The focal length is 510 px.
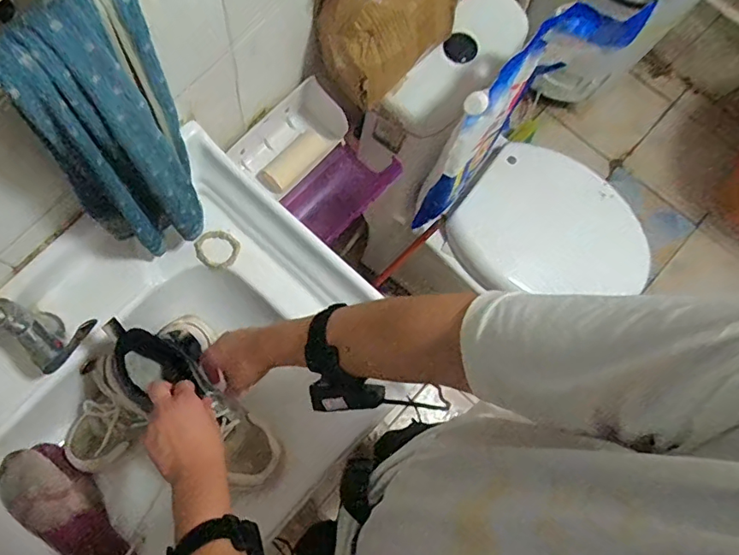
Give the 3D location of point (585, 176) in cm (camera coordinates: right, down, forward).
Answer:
(43.5, -20.3, 115.5)

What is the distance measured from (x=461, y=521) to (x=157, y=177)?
0.427 m

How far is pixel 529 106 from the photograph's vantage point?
5.419 ft

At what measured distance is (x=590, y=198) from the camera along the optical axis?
1172mm

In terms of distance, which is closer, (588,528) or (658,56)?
(588,528)

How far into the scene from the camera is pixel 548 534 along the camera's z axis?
0.939 feet

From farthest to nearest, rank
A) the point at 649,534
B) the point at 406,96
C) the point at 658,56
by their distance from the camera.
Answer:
the point at 658,56 > the point at 406,96 > the point at 649,534

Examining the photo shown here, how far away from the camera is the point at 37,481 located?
635mm

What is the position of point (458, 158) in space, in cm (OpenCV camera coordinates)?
(14.0, -19.4, 89.9)

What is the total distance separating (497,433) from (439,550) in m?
0.093

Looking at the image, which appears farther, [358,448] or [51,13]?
[358,448]

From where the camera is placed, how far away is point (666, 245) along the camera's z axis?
1.625m

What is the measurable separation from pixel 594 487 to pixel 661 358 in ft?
0.247

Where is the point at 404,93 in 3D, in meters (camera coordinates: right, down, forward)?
(0.048, -0.298, 0.882)

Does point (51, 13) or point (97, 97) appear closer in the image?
point (51, 13)

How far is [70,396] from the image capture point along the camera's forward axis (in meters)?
0.702

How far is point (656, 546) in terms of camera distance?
0.237 meters

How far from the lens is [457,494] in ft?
1.232

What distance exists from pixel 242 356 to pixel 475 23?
713mm

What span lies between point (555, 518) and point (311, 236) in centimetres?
47.7

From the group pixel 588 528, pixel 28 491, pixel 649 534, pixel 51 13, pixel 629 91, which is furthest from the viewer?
pixel 629 91

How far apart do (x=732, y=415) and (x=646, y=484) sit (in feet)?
0.160

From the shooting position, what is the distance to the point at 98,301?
0.677 m
